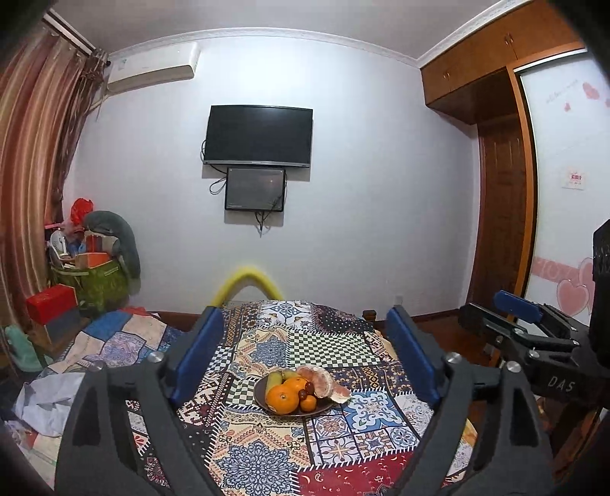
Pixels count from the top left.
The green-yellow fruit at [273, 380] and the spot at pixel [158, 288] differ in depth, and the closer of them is the green-yellow fruit at [273, 380].
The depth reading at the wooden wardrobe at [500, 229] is 1.57 m.
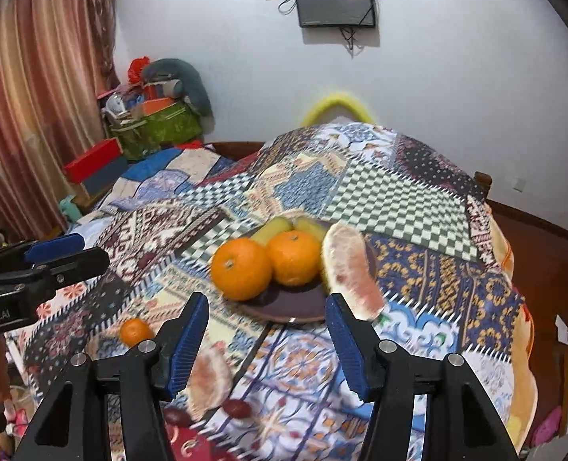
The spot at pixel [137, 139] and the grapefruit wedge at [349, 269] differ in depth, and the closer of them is the grapefruit wedge at [349, 269].
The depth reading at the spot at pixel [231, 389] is 0.19 m.
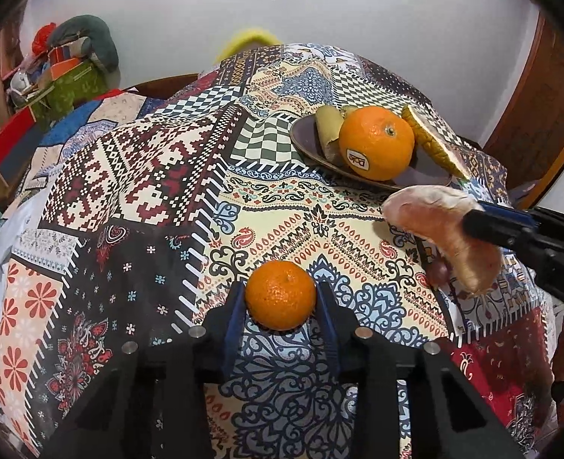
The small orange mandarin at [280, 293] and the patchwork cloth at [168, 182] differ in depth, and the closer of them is the small orange mandarin.
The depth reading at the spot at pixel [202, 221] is 0.15 m.
